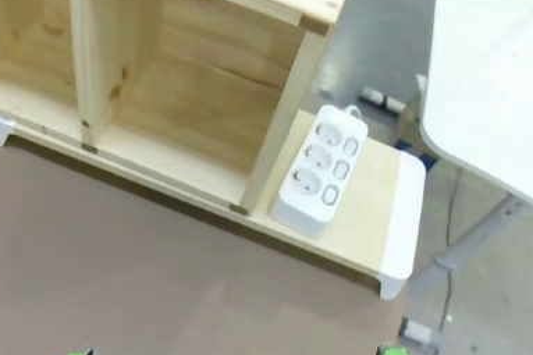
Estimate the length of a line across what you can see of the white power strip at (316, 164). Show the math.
Physical size ~ 6.9 cm
Edge pixels: (296, 155), (348, 179)
Size in pixels = sqrt((348 - 296)**2 + (179 - 155)**2) = 57 px
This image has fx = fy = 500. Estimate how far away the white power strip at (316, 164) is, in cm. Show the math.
Depth = focal length * physical size / size in pixels = 500 * 6.9 / 57 = 60.5 cm
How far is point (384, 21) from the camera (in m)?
2.548
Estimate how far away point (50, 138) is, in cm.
58.0
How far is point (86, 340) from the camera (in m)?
0.530
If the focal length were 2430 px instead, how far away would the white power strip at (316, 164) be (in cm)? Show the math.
Depth = focal length * physical size / size in pixels = 2430 * 6.9 / 57 = 294.2 cm
